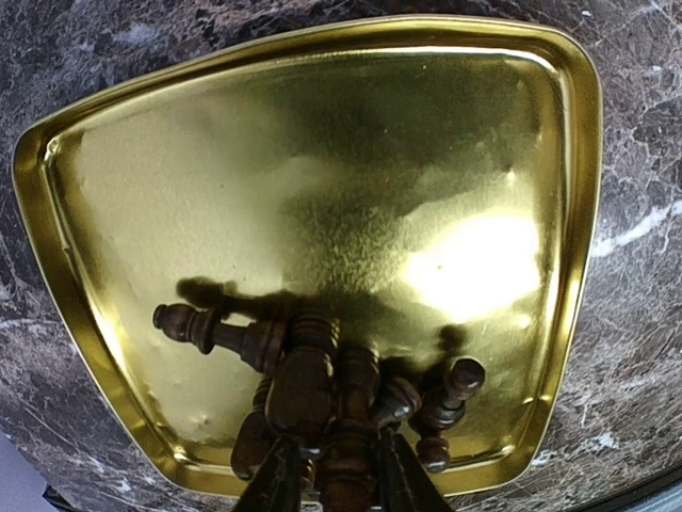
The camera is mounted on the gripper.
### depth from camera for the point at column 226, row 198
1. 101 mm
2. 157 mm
1

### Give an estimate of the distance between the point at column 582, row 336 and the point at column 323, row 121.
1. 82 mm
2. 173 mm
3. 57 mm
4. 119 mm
4

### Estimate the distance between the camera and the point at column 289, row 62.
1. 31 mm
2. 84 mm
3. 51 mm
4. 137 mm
2

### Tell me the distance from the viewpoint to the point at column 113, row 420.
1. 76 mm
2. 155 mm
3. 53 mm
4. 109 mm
2

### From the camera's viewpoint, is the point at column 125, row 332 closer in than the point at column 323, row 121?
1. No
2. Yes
1

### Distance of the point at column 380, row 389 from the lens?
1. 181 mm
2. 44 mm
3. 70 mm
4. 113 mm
4

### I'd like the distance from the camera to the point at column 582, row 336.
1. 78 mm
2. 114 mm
2

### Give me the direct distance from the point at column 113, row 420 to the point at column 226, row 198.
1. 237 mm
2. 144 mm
2

